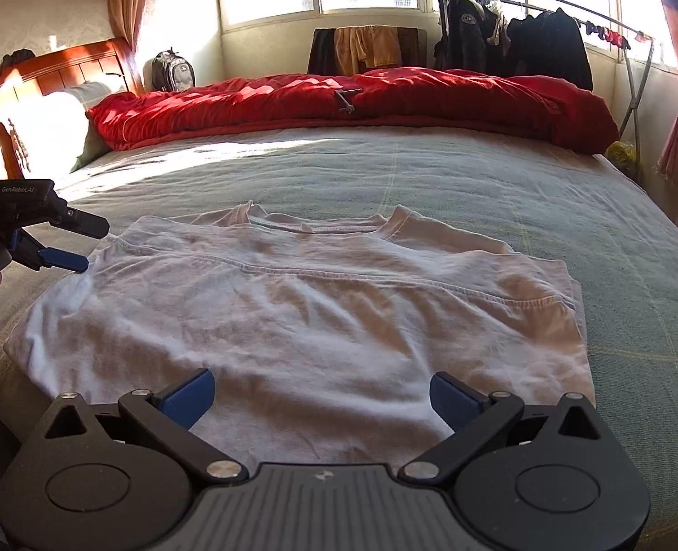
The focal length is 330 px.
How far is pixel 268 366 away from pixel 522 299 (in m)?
0.184

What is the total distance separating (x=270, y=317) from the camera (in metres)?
0.228

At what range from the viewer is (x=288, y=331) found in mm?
217

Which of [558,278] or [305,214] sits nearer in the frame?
[558,278]

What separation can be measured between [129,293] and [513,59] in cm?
233.4

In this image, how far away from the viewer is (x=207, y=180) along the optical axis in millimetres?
524

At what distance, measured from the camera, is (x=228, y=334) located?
21.8 centimetres

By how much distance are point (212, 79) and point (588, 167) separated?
2.546 metres

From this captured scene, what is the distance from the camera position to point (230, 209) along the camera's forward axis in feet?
1.279

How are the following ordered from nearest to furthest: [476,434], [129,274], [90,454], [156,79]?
[90,454] → [476,434] → [129,274] → [156,79]

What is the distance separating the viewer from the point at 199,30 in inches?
71.73

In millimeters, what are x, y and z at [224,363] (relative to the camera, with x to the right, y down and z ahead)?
(-71, 54, 196)

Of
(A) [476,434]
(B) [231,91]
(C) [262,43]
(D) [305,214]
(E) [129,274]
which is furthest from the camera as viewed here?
(C) [262,43]

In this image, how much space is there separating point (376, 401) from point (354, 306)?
77 millimetres

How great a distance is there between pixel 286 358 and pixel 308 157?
453mm

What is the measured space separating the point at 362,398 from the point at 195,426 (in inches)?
3.81

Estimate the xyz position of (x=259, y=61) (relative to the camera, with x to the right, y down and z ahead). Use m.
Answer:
(-0.596, -1.686, 2.176)

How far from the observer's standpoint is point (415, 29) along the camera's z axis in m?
1.453

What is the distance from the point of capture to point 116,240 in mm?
341

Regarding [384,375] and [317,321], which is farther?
[317,321]

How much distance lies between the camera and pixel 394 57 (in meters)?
1.518

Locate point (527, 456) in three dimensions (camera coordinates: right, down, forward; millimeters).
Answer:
(40, 36, 54)

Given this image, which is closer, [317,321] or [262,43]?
[317,321]
